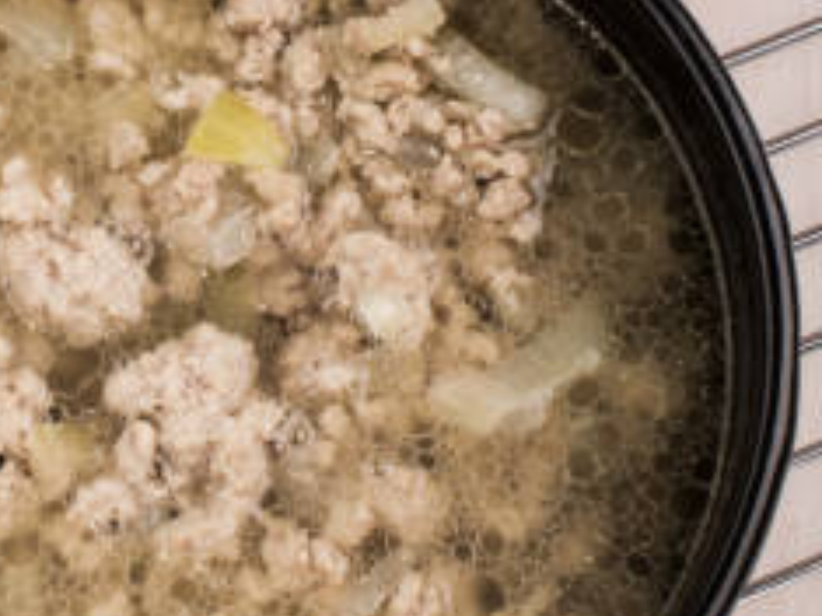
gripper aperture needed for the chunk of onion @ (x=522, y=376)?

12 mm, roughly.

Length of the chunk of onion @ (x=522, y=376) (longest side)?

Best guess, 33 mm.

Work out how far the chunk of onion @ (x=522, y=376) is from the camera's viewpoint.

About 603 mm.

